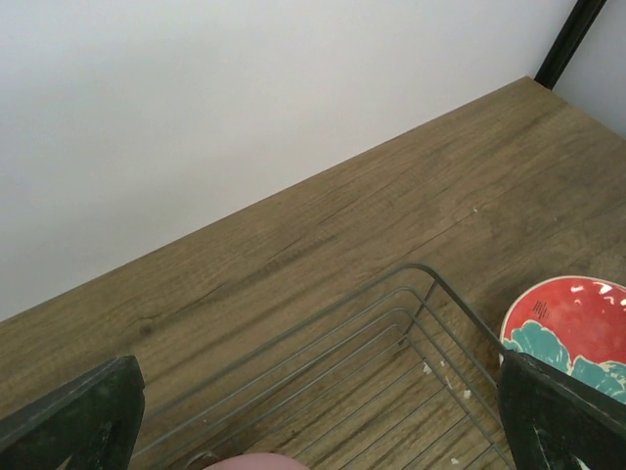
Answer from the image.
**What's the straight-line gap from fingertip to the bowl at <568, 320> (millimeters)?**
411

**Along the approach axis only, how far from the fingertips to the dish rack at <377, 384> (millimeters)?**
217

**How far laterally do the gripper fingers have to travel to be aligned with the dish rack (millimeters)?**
60 right

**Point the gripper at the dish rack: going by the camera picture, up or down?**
down

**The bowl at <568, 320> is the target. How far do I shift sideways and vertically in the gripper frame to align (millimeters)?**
267 right, 177 down

